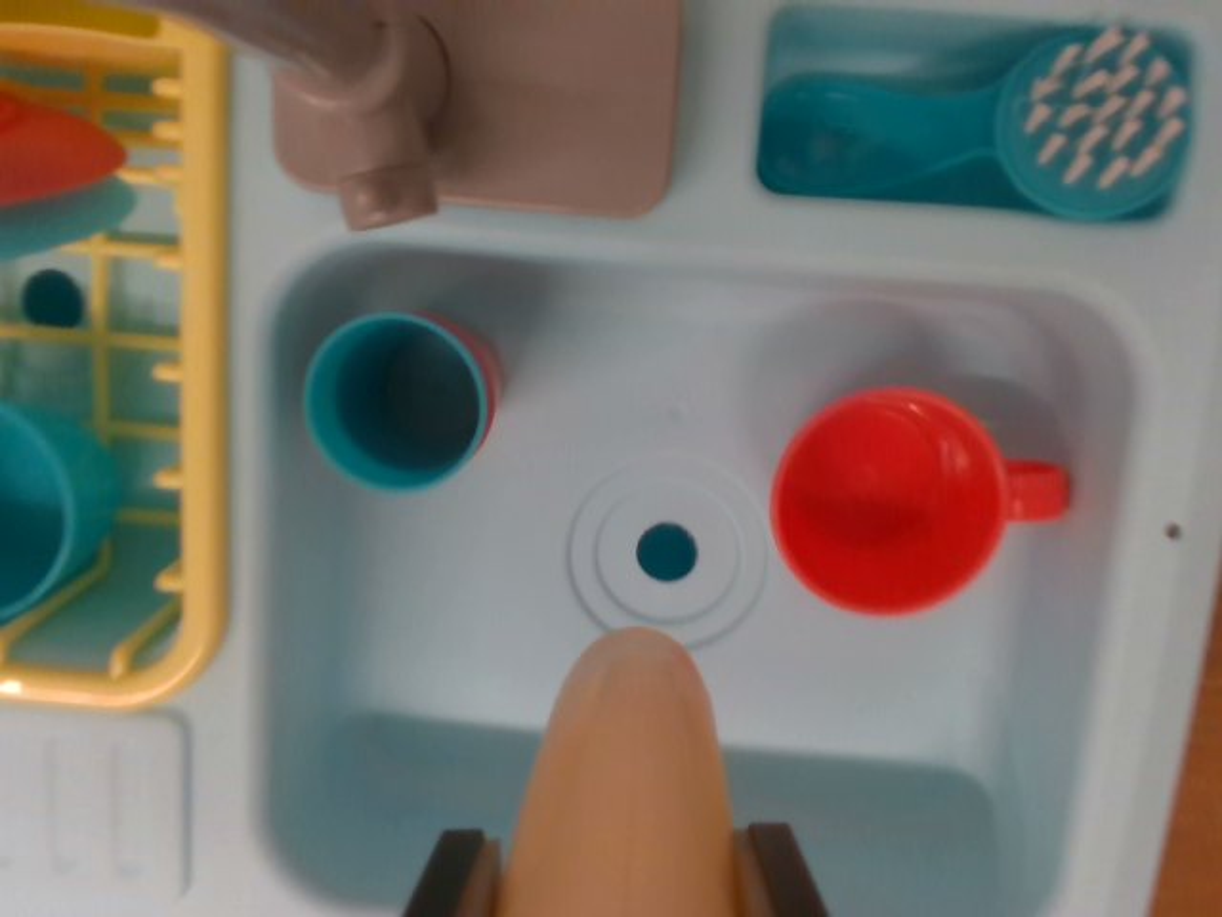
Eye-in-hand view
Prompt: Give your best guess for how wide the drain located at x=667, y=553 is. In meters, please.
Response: 0.018 meters

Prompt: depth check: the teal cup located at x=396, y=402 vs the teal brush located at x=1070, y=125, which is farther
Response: The teal cup

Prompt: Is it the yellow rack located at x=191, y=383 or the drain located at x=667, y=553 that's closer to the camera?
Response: The yellow rack

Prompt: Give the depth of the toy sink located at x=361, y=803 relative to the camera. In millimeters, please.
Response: 334 millimeters

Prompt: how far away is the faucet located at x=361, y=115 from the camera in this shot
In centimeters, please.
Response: 20.6 centimeters

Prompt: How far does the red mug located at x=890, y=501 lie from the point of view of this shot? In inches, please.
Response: 13.0 inches

